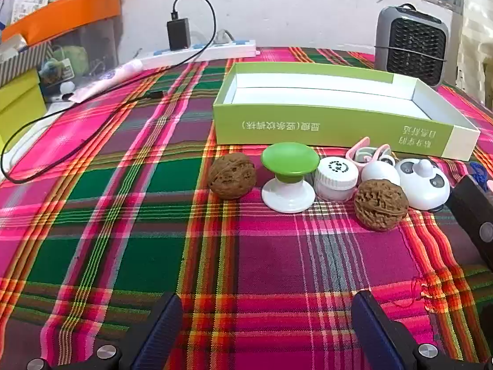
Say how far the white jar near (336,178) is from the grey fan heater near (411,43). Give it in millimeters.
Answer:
about 316 millimeters
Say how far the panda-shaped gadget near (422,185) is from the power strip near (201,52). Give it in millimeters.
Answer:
about 462 millimeters
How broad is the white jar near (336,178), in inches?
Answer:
about 1.1 inches
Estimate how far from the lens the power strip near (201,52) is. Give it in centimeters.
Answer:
about 42.9 centimeters
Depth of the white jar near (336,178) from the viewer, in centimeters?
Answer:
about 15.6 centimeters
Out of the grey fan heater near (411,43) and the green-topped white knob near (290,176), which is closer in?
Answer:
the green-topped white knob
